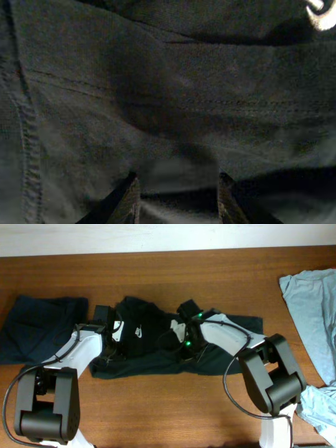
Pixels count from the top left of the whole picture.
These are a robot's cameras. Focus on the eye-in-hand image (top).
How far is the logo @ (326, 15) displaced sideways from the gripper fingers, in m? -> Should be 0.059 m right.
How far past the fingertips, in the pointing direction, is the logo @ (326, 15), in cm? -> About 1.8 cm along the axis.
